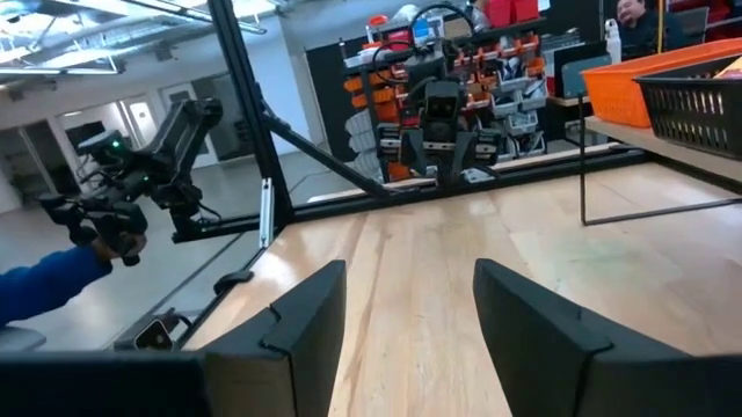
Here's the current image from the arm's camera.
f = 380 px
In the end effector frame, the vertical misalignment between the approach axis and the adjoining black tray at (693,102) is 1.4 inches up.
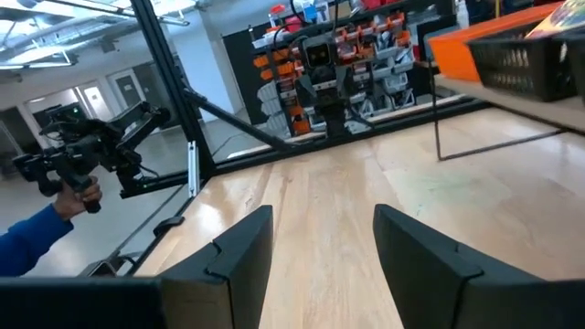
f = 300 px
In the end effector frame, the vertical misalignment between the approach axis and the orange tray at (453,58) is 2.1 inches up.
